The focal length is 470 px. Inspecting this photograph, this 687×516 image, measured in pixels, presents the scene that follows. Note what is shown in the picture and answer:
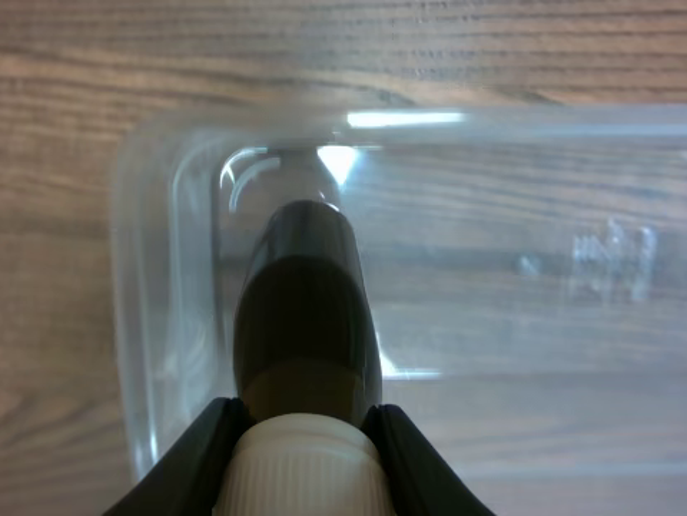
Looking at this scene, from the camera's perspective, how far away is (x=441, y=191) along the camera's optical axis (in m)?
0.217

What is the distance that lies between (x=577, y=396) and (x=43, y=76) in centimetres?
29.7

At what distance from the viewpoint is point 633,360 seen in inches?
9.89

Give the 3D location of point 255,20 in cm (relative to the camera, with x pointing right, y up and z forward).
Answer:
(-3.7, 9.8, 19.0)

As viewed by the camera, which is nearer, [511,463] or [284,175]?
[284,175]

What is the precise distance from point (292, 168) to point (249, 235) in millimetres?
36

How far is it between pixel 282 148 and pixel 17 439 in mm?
199

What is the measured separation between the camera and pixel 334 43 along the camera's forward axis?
0.196 meters

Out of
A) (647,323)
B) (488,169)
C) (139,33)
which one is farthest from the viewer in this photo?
(647,323)

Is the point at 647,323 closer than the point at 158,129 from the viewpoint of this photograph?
No

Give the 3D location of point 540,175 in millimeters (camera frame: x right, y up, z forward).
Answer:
(89, 38, 220)

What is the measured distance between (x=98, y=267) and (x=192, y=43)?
0.108 meters

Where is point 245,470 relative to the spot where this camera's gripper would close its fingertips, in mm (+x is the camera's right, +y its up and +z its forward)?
(-6, 1, -24)

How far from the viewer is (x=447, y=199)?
0.716 ft

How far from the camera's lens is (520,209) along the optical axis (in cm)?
22.3

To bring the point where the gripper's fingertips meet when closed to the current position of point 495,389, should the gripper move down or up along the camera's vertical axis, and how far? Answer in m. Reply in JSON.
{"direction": "down", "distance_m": 0.033}

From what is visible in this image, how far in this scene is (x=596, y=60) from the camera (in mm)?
211

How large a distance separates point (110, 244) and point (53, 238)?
2.6 centimetres

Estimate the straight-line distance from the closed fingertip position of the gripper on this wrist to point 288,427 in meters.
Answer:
0.021

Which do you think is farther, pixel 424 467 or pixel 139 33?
pixel 139 33

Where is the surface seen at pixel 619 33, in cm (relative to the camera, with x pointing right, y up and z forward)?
(11.8, 9.6, 20.9)

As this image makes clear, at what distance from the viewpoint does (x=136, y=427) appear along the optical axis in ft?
0.746

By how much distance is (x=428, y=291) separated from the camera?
0.228 metres

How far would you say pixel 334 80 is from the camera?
199mm

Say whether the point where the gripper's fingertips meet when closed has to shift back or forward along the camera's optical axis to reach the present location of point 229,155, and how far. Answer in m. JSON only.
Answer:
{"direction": "forward", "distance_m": 0.107}

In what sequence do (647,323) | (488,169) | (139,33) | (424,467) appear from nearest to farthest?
(424,467) < (139,33) < (488,169) < (647,323)

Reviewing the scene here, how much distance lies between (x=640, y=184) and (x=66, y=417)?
300 millimetres
